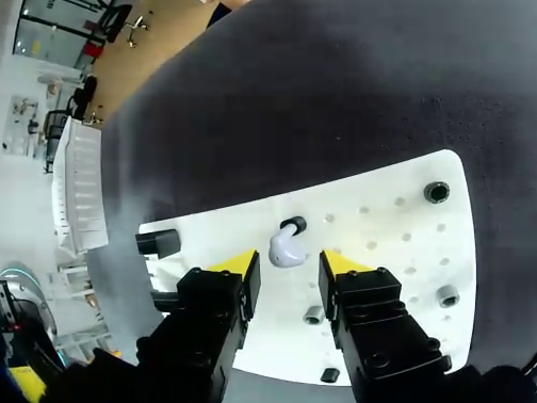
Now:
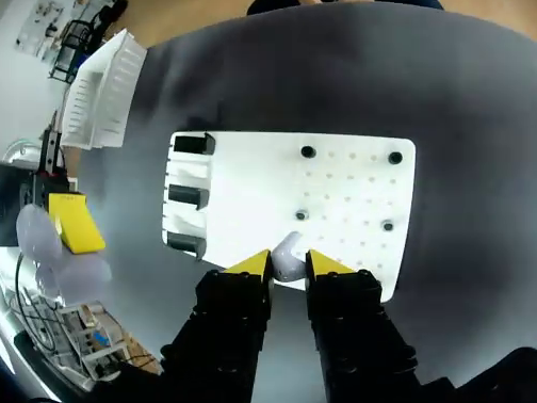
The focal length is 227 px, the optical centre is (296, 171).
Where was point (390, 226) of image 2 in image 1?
[453, 299]
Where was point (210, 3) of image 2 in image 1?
[170, 57]
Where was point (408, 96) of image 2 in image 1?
[419, 78]
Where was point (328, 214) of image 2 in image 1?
hidden
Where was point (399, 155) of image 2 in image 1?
[441, 186]
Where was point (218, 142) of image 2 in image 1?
[183, 233]
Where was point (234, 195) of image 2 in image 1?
hidden
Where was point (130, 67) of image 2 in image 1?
[88, 155]
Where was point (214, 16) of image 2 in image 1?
hidden
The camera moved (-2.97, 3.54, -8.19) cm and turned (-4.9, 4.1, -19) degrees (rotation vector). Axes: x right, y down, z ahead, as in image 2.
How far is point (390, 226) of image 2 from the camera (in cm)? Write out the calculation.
In image 1: (453, 299)
Lens distortion: too large to triangulate
Estimated depth ≈ 18.1 cm
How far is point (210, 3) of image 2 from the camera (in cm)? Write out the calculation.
In image 1: (170, 57)
Lens distortion: too large to triangulate
Estimated depth ≈ 137.5 cm
